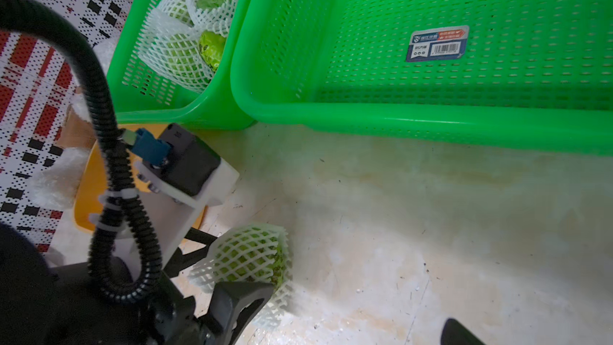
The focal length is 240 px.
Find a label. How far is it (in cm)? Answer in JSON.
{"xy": [437, 43], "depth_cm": 25.0}
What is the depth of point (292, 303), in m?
0.262
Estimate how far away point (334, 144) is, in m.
0.282
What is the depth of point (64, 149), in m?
0.427
